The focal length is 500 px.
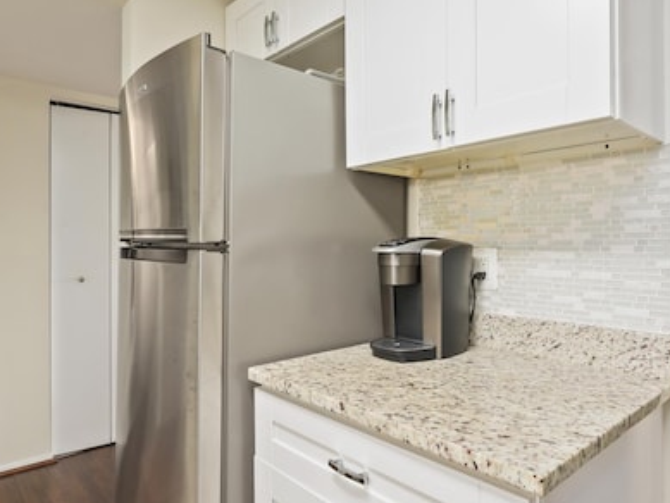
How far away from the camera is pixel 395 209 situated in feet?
5.81

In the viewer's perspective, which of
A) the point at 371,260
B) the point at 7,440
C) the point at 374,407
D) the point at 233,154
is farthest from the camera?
the point at 7,440

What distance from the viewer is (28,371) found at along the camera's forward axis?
3063 millimetres

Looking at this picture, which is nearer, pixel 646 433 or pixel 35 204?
pixel 646 433

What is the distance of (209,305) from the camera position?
1342 mm

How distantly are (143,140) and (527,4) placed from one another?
1.17m

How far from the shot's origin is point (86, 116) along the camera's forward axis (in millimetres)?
3249

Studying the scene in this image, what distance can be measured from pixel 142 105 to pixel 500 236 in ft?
3.92

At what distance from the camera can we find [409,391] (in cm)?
114

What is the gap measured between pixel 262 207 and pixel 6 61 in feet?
7.32

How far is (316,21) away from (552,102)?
939mm

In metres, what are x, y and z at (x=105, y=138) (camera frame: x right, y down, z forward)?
(-1.50, -0.75, 3.33)

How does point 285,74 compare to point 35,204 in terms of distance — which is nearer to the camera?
point 285,74

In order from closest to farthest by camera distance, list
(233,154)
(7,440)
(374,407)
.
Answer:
(374,407), (233,154), (7,440)

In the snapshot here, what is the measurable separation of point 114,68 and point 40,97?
1.95 feet

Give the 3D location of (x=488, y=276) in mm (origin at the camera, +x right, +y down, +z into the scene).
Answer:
(481, 74, 1557)

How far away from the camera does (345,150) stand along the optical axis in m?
1.59

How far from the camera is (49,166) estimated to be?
310 centimetres

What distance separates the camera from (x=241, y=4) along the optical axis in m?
2.03

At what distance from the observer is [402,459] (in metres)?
0.96

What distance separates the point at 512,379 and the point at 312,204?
734 millimetres

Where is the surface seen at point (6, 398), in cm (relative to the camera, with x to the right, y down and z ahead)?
(-184, 81, 299)
